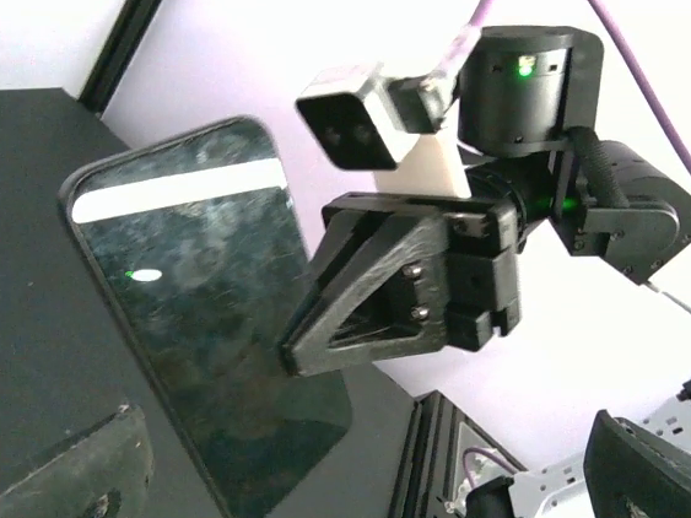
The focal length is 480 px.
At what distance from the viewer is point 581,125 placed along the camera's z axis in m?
0.26

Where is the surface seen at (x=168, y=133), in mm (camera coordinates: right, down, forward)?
(-272, -193, 759)

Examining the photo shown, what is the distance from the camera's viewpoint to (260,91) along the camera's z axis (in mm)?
699

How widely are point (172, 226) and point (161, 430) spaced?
37.1cm

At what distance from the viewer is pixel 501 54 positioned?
23.5cm

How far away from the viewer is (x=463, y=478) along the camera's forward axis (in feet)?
2.26

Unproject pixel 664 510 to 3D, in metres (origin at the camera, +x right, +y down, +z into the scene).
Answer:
(0.048, 0.037, 0.068)

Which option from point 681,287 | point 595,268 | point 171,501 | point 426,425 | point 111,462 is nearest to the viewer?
point 111,462

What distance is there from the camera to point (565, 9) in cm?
57.3

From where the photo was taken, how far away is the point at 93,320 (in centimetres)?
48.8

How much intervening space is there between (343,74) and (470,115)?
0.09 m

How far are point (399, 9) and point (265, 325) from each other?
56.6cm

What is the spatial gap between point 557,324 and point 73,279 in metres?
0.65

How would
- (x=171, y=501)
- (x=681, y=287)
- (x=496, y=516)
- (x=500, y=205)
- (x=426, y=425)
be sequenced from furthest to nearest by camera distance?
(x=426, y=425) → (x=496, y=516) → (x=171, y=501) → (x=681, y=287) → (x=500, y=205)

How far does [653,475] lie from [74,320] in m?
0.51

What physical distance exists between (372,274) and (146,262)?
0.285 feet

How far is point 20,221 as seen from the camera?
0.51 m

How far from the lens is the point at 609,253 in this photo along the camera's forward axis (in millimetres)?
264

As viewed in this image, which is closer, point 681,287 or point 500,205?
point 500,205

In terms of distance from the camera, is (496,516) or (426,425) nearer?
(496,516)

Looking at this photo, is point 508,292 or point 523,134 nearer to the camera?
point 508,292

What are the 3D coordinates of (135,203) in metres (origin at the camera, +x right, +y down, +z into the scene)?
(-0.060, -0.016, 0.140)

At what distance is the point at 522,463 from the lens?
832mm
